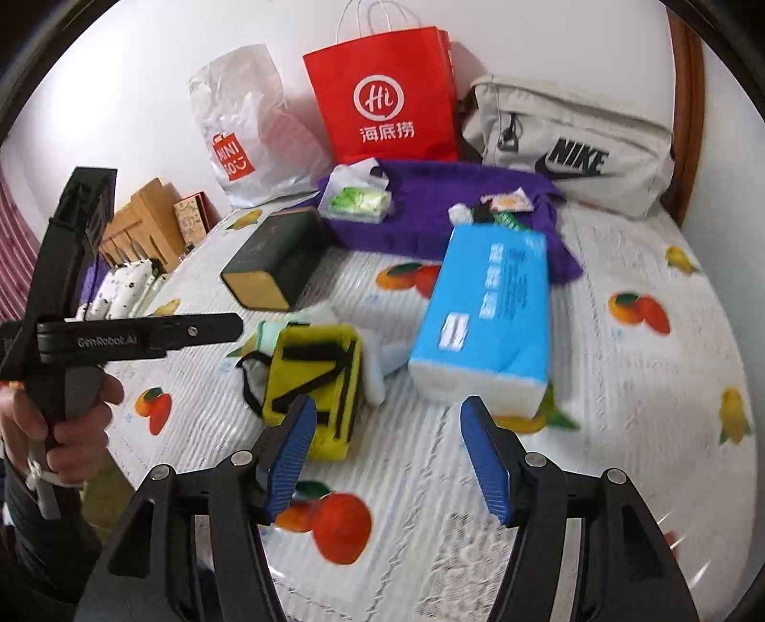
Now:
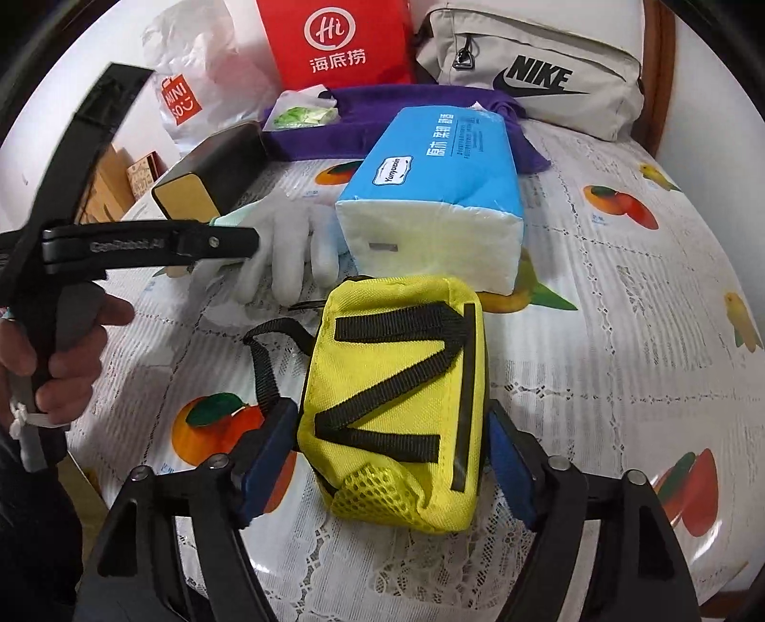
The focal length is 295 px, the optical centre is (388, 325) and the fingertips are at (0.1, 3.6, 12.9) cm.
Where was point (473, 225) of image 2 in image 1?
[510, 386]
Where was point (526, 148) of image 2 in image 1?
[562, 257]
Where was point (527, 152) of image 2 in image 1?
[563, 262]
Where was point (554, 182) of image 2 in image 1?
[584, 293]
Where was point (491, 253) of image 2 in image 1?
[521, 400]
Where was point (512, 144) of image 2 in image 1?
[550, 260]
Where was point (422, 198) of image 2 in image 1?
[476, 368]
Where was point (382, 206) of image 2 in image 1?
[445, 371]
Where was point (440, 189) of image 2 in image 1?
[489, 361]
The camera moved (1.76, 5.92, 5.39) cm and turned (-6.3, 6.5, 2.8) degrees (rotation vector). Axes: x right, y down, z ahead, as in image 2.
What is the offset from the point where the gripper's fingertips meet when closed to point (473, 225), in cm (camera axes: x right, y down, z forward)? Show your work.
Match in image 1: (510, 386)
Lens distortion: too large to triangulate
Estimated depth ~ 12.0 cm
Right of the camera ~ 3.7 cm
Down from the camera ~ -4.4 cm
From the fingertips = (right, down, depth) - fingertips = (3.7, -4.4, 12.0) - (0.1, 3.6, 12.9) = (3.6, -8.0, -0.9) cm
Would the fingertips close on that exact spot? no
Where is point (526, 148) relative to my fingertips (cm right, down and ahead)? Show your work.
Match in image 1: (562, 257)
Lens distortion: too large to triangulate
Estimated depth ~ 21.8 cm
Right of the camera ~ 12.9 cm
Down from the camera ~ -16.6 cm
From the fingertips = (right, down, depth) - fingertips = (12.9, -16.6, 21.8) - (0.1, 3.6, 12.9) = (12.8, -20.2, 8.9) cm
Would the fingertips close on that exact spot? no
